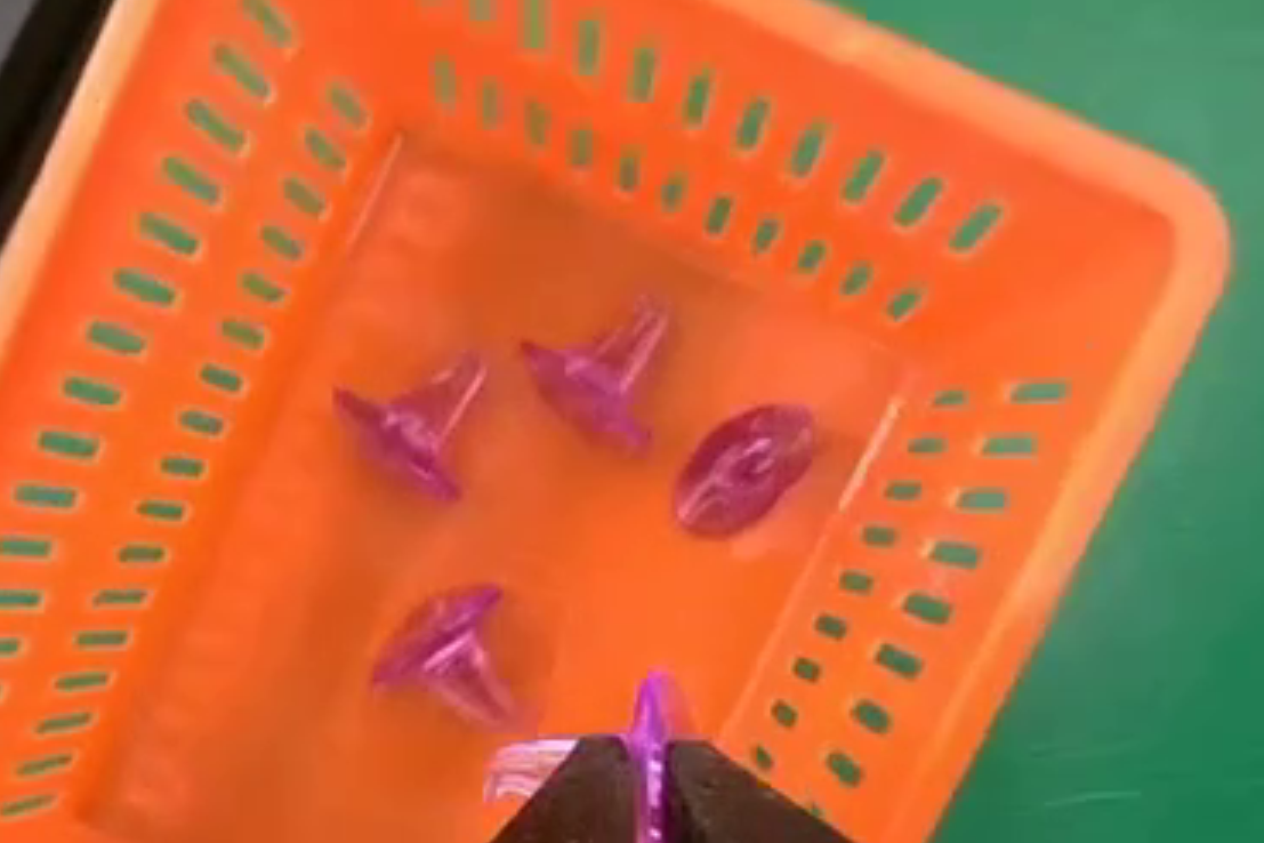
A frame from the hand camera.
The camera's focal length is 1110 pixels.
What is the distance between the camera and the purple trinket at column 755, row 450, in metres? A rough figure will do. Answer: 0.16 metres.
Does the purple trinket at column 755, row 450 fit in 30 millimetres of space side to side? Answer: Yep.
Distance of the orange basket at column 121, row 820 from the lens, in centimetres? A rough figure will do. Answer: 17 centimetres.
